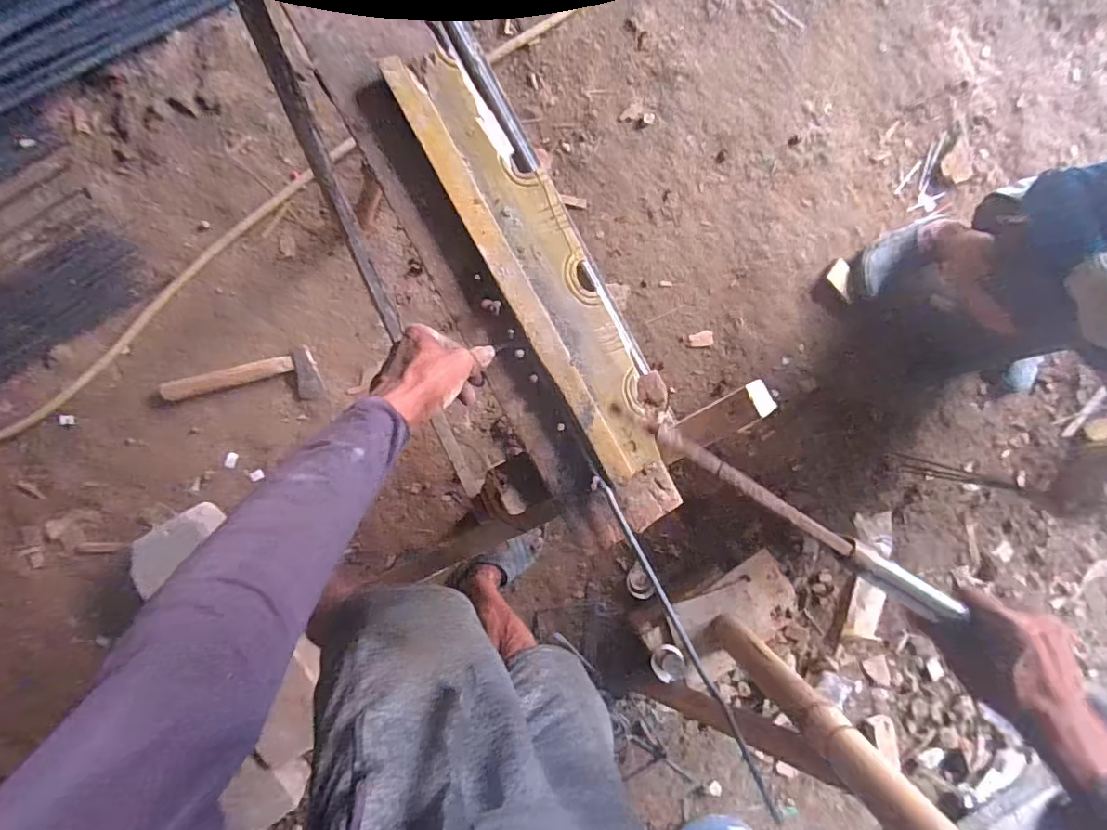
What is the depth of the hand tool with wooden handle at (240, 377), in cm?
128.9
